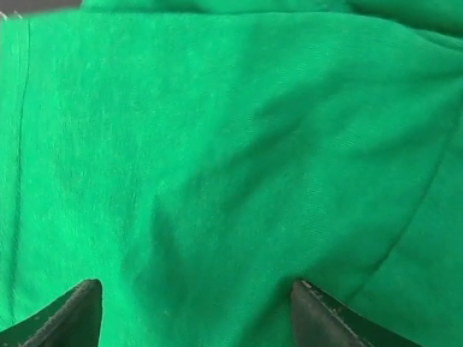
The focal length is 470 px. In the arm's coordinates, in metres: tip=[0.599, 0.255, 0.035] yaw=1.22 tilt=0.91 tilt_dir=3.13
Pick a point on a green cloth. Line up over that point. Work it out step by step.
Green cloth: at (242, 123)
Spot straight below the gripper: (209, 285)
Offset right in the picture ≈ 0.014 m
Offset up in the picture ≈ 0.052 m
Picture right, in the arm's axes = (cos(yaw), sin(yaw)) = (cos(1.22), sin(1.22)) = (0.344, 0.939)
Picture up, in the arm's axes = (-sin(yaw), cos(yaw)) = (-0.939, 0.344)
Move = offset right · picture right + offset up · picture up = 0.014 · (0.344, 0.939) + 0.052 · (-0.939, 0.344) = (-0.044, 0.031) m
Target = tip + move = (0.599, 0.255) + (-0.044, 0.031) = (0.555, 0.286) m
Distance to move = √((-0.044)² + 0.031²) = 0.054 m
Lined up before the move (within 0.02 m)? 0.054 ≥ 0.02, so no
